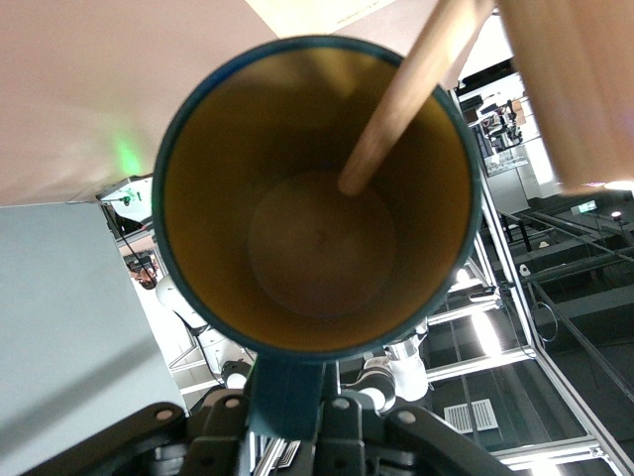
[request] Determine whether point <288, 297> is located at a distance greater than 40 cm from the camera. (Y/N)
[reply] N
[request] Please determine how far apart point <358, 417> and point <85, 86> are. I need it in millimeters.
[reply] 592 mm
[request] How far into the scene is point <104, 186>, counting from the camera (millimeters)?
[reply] 1047 mm
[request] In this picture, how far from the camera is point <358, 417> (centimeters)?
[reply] 11.1 cm
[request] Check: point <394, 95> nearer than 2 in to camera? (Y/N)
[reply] N
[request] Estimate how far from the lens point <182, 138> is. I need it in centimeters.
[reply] 10.9 cm
